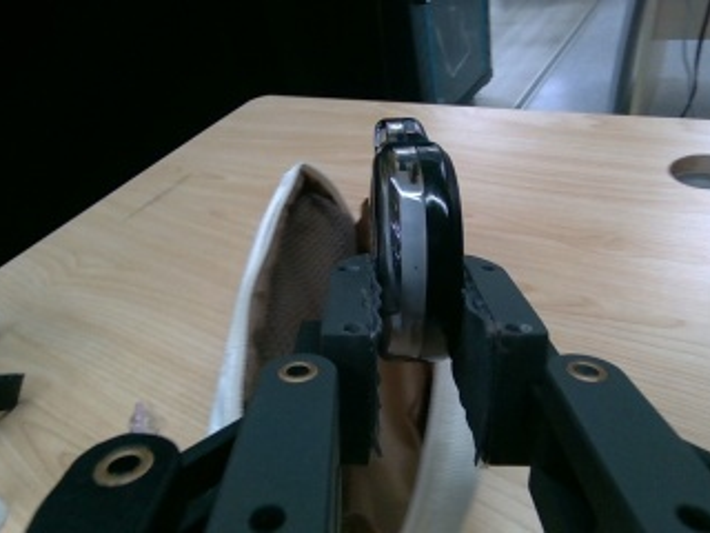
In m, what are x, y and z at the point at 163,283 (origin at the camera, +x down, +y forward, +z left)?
(0.013, 0.399, 0.156)

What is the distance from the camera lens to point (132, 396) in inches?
12.37

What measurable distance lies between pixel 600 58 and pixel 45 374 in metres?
2.330

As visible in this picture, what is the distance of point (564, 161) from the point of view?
404mm

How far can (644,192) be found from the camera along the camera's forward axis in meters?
0.351

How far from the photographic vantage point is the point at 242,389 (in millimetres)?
152

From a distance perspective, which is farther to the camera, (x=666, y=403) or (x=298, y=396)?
(x=666, y=403)

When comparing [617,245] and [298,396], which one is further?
[617,245]

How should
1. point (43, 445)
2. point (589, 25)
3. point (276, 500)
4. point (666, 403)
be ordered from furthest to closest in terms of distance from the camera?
point (589, 25) → point (43, 445) → point (666, 403) → point (276, 500)

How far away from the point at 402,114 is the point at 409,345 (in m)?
0.484

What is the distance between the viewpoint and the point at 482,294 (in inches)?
3.35

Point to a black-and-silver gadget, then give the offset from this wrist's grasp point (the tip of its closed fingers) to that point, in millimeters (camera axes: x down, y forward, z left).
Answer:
(413,238), offset (-12, -22, 2)

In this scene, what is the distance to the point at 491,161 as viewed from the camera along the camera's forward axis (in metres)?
0.429

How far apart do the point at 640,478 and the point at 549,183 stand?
14.60 inches

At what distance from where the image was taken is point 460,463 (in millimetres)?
134

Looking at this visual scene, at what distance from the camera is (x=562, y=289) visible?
0.298m

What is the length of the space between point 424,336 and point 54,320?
1.298 ft

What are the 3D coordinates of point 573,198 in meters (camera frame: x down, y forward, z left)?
(-0.052, 0.363, -0.168)
